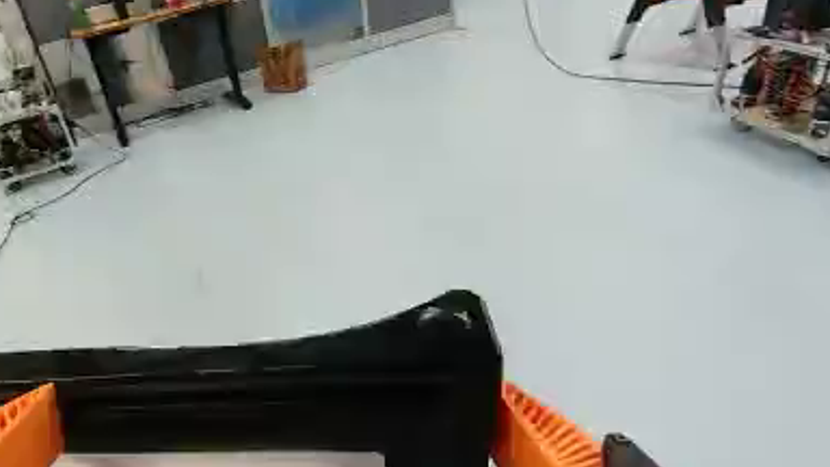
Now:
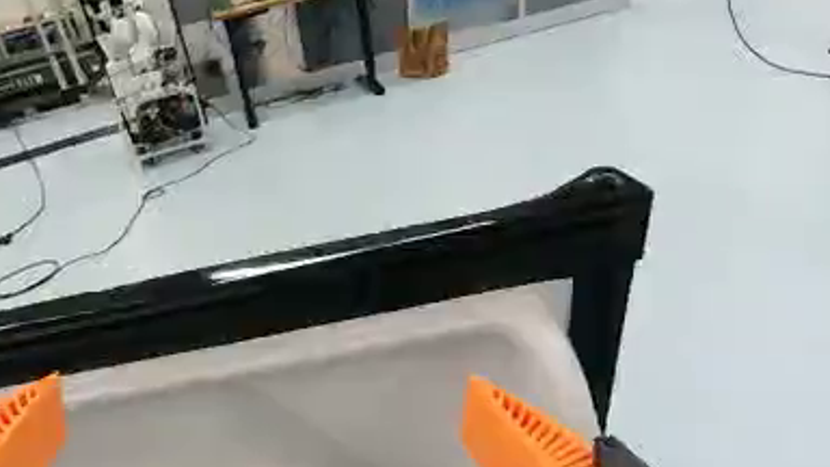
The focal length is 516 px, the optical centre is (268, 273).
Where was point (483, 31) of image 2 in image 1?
[335, 48]
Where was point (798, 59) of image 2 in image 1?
[586, 66]
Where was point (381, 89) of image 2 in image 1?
[248, 104]
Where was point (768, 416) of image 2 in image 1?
[576, 356]
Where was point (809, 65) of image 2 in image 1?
[594, 71]
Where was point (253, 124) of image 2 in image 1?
[125, 142]
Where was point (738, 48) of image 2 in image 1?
[540, 59]
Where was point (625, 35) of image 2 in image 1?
[453, 50]
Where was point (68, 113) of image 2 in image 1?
out of view
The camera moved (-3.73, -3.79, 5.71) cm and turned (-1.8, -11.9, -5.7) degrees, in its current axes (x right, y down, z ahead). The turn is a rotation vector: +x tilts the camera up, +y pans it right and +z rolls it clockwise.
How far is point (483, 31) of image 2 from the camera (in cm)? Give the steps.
In image 1: (335, 48)
Lens distortion: small
Without the rotation = (335, 48) rotated by (1.8, 11.9, 5.7) degrees = (476, 29)
Parallax in x = 476 - 483 = -7 px, too small to triangulate
Depth by eye ≈ 393.7 cm
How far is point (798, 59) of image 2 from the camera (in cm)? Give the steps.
In image 1: (586, 66)
Lens distortion: too large to triangulate
Depth by eye ≈ 249.0 cm
